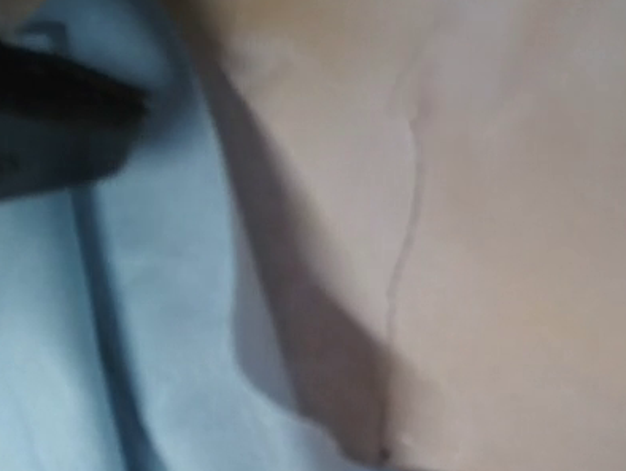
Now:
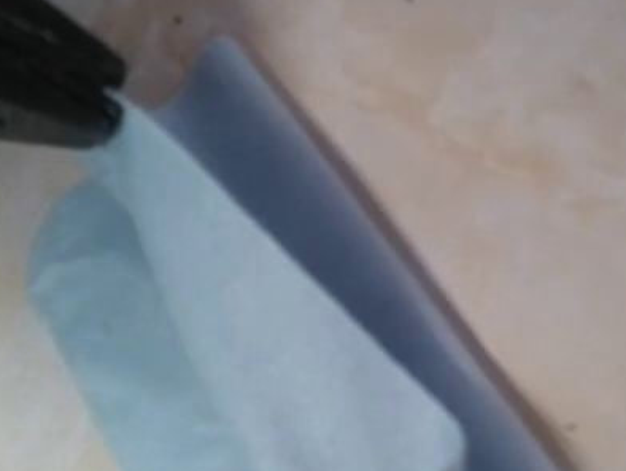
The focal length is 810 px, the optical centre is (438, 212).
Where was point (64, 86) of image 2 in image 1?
moved
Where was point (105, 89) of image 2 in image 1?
moved
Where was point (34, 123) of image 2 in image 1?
moved
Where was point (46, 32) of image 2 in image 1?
moved
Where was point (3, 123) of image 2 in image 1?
moved
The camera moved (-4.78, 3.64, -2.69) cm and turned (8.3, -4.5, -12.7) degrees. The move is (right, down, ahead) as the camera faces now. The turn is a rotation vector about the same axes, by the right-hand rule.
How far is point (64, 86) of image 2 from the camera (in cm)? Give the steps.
Match in image 1: it moved, so can't triangulate
Estimated depth ≈ 11.3 cm
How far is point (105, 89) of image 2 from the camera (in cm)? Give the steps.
Match in image 1: it moved, so can't triangulate
Estimated depth ≈ 11.9 cm
